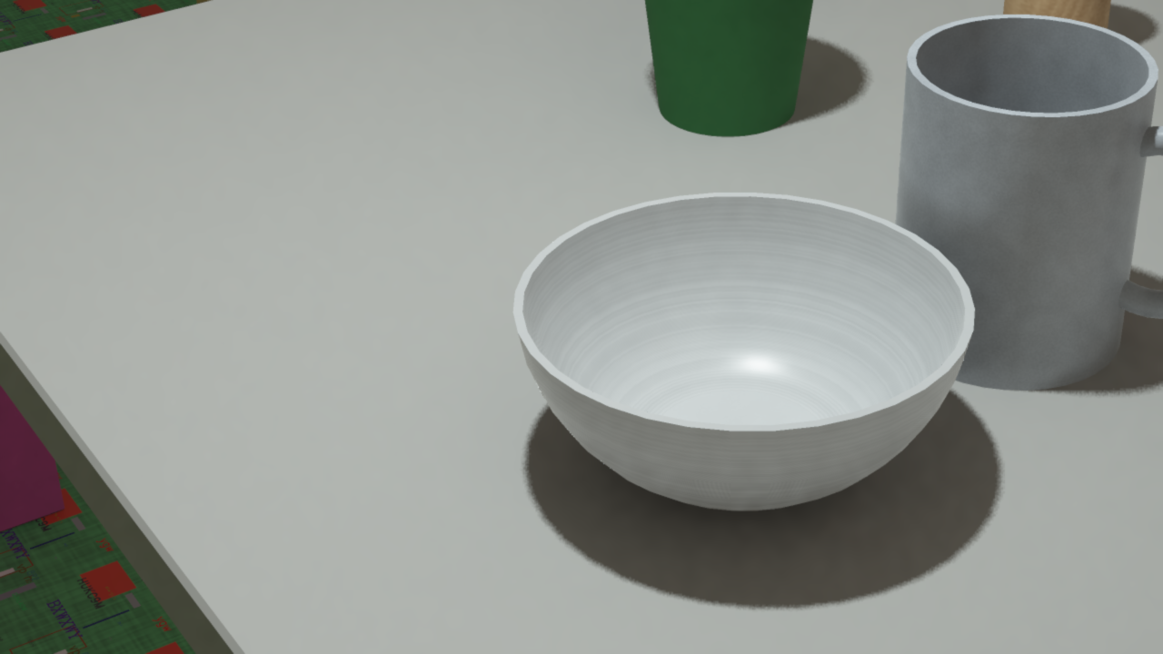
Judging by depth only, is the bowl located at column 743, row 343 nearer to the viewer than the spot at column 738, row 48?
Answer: yes
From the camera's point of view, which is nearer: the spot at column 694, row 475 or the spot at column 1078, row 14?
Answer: the spot at column 694, row 475
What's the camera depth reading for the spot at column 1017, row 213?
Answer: ~65.8 centimeters
